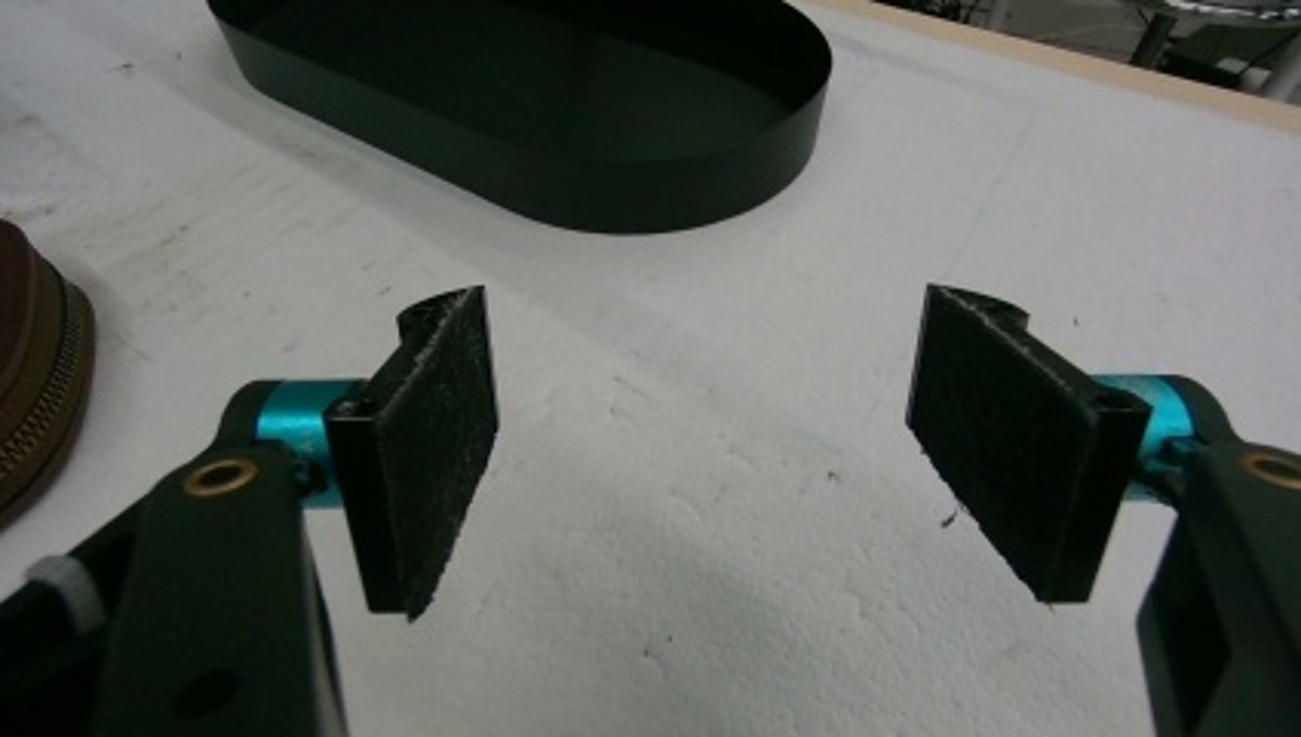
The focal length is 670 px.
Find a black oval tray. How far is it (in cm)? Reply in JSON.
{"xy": [621, 115], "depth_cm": 28.2}
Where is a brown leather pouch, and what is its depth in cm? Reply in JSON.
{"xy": [47, 317], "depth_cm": 17.7}
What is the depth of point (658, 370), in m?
0.191
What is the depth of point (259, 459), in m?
0.071
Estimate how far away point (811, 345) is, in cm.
19.7
